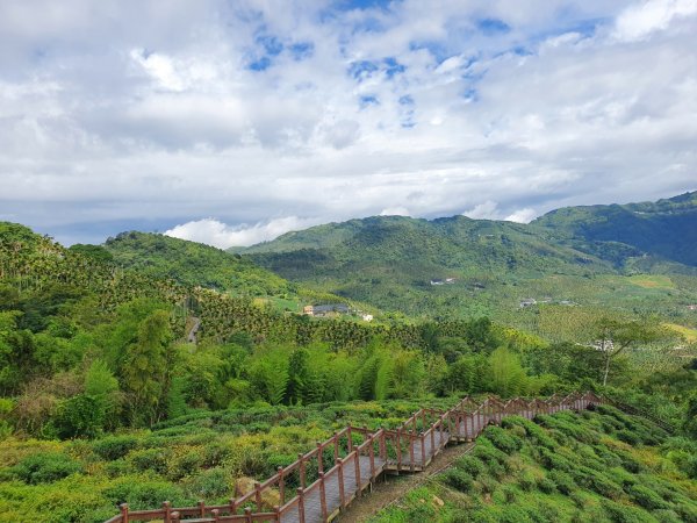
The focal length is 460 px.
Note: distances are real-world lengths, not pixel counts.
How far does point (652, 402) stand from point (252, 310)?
57297 mm

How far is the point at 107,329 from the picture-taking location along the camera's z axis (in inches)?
1326

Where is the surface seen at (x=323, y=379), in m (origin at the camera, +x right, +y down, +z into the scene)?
(-1.80, 8.48, 33.28)

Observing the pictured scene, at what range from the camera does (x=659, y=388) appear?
1826 inches

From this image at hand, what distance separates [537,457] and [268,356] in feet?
64.9

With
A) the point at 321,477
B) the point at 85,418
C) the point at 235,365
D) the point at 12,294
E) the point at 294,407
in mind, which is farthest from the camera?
the point at 12,294

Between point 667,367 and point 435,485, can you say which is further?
point 667,367

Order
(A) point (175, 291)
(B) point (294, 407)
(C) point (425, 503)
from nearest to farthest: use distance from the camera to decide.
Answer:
(C) point (425, 503), (B) point (294, 407), (A) point (175, 291)

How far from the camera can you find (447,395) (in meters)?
37.3

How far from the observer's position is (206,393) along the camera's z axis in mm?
30250

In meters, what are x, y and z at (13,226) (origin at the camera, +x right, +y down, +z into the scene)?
(-57.65, -6.09, 79.62)

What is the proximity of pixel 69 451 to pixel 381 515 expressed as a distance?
12.0m

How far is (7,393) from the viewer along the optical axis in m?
26.8

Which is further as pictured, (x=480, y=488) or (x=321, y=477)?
(x=480, y=488)

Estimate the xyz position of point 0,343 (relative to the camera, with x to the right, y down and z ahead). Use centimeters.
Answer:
(-1911, 450, 2542)

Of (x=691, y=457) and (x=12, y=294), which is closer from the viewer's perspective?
(x=691, y=457)

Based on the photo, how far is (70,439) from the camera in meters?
19.7

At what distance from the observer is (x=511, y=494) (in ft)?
47.3

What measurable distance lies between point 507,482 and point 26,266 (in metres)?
66.2

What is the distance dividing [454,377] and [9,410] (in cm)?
2993

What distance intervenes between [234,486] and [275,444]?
4049 millimetres

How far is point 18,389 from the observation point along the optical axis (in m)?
26.7

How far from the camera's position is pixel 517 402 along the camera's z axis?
78.4ft
